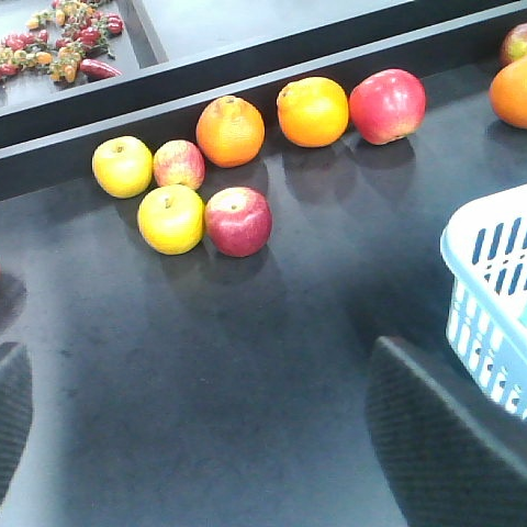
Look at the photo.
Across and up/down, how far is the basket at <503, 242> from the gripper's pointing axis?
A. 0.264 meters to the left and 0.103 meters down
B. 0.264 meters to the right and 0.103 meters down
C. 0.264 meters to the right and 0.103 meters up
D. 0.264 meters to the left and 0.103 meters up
B

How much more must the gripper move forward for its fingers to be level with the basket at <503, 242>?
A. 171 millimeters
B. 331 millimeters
B

